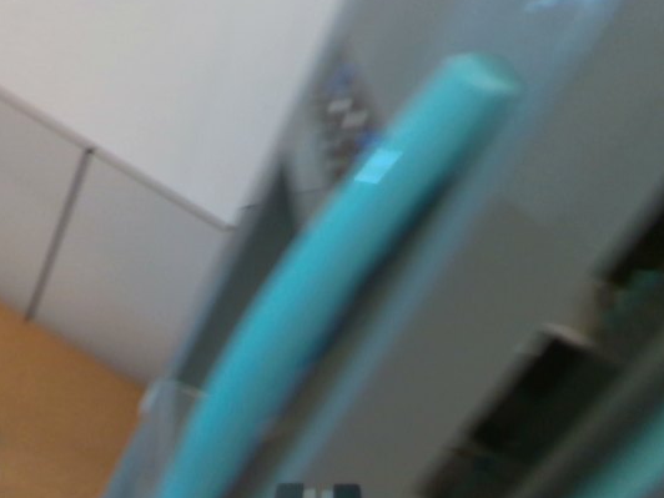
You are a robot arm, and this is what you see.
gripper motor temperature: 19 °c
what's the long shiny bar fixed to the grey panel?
it looks like a handle.
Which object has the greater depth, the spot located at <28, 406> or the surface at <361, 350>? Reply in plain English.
Between the surface at <361, 350> and the spot located at <28, 406>, the one that lies farther from the camera is the spot located at <28, 406>.
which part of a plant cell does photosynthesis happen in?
the chloroplasts
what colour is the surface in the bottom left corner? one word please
orange
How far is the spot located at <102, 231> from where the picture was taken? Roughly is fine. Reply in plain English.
The spot located at <102, 231> is at a depth of 67cm.
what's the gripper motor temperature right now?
the gripper motor is at 19 °c.
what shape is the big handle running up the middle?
long and slightly curved
